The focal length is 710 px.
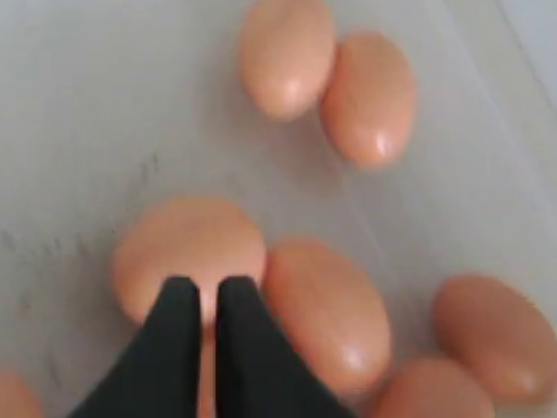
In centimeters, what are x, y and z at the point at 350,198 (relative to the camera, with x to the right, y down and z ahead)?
(3.4, -0.5, 34.5)

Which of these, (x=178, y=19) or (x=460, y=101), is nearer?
(x=178, y=19)

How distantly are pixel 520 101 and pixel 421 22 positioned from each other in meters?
0.080

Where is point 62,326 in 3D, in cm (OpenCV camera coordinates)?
(-7.6, 4.1, 25.1)

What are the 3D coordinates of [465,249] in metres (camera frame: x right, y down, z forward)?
(0.094, 0.020, 0.377)

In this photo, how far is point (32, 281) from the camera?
0.820ft

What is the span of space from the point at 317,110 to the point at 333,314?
3.98 inches

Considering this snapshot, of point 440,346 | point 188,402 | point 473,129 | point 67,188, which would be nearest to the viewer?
point 188,402

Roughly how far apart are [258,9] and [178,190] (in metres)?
0.082

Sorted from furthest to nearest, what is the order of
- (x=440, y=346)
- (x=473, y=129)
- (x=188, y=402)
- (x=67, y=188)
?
(x=473, y=129) → (x=440, y=346) → (x=67, y=188) → (x=188, y=402)

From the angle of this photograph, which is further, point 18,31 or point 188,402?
point 18,31

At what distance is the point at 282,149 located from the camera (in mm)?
332

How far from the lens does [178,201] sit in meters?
0.256

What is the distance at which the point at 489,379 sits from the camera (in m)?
0.309

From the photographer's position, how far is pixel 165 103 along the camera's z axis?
0.303 meters

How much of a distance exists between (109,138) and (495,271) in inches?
8.43

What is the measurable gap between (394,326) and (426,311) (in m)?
0.022

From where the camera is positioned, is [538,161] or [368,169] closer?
[368,169]

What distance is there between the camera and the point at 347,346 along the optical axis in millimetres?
257

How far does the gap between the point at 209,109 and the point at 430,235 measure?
5.16 inches

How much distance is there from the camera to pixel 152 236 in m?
0.240

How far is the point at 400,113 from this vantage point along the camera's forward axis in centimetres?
32.0

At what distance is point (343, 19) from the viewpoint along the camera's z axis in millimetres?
383
